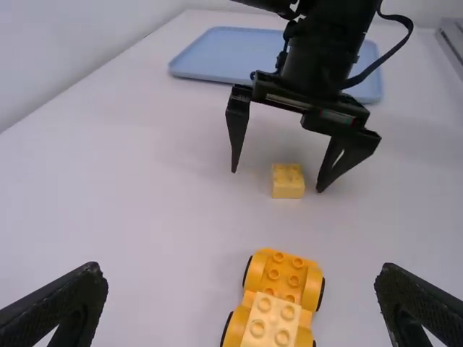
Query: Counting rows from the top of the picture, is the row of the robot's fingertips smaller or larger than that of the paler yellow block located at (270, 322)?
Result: Smaller
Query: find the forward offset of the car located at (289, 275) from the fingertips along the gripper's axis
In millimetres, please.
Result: Around 96 mm
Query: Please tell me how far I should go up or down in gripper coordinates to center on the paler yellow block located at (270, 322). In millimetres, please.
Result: Down: 91 mm
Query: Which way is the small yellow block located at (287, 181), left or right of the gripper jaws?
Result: Right
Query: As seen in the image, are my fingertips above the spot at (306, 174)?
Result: No
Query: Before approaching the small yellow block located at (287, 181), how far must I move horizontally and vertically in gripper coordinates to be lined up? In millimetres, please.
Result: Right: 52 mm, down: 64 mm
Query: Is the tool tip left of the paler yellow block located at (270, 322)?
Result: Yes
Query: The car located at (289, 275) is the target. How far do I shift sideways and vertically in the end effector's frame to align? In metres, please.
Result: Right: 0.040 m, down: 0.096 m
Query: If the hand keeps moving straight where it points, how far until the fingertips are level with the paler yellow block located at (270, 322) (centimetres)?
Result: Around 5.1 cm
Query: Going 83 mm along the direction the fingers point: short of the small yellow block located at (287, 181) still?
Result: Yes
